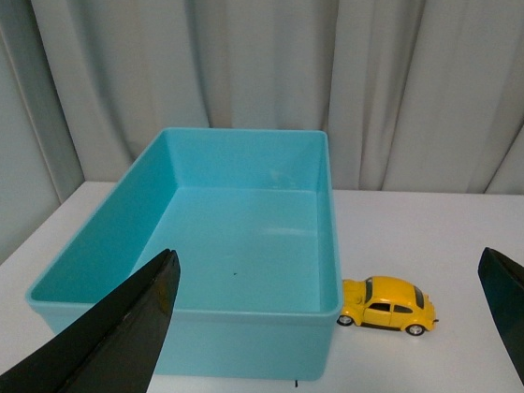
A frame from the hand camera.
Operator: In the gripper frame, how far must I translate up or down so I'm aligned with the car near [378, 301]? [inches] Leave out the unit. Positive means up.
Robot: -8.5
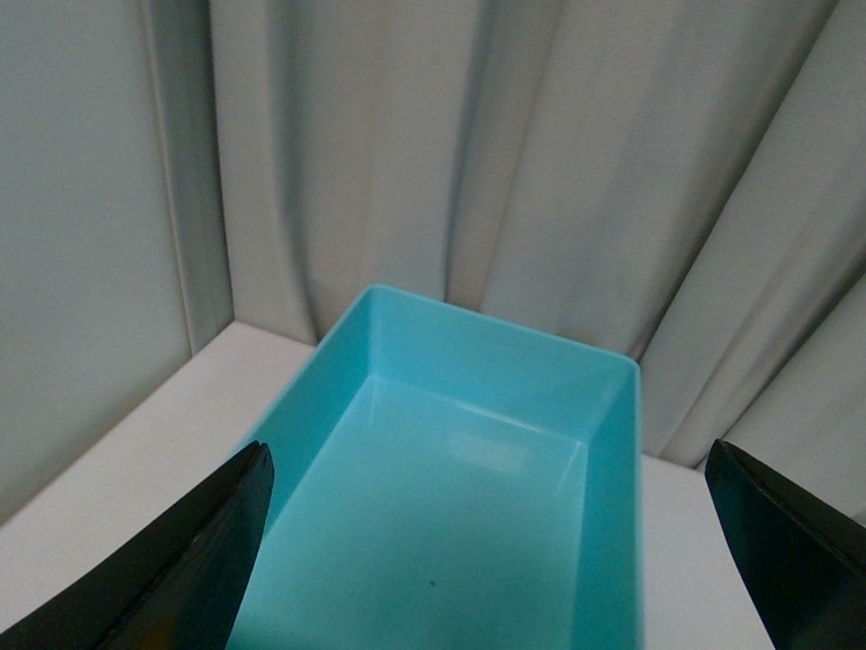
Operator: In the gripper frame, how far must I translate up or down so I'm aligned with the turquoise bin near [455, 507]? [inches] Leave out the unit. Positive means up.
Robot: -10.4
